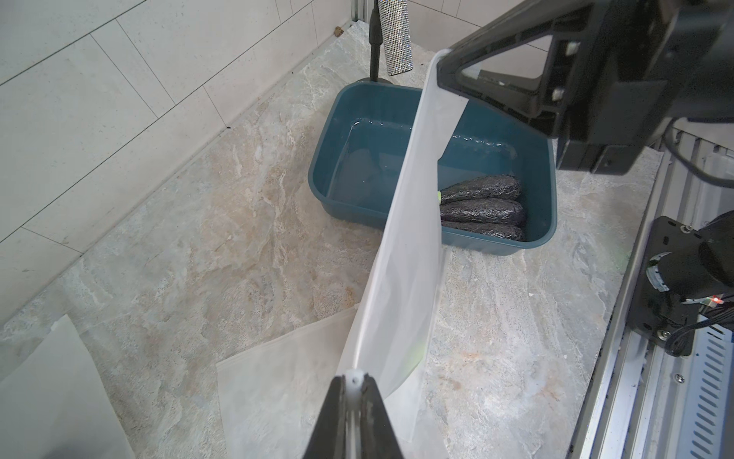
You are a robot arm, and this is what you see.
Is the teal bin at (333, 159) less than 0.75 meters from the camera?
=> Yep.
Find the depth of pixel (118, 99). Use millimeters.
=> 380 millimeters.
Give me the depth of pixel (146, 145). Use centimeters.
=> 43.6 centimeters.
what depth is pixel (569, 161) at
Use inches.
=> 5.6 inches.
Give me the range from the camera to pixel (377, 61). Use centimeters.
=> 45.0 centimeters.
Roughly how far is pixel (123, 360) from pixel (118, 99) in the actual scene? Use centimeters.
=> 34.9 centimeters.
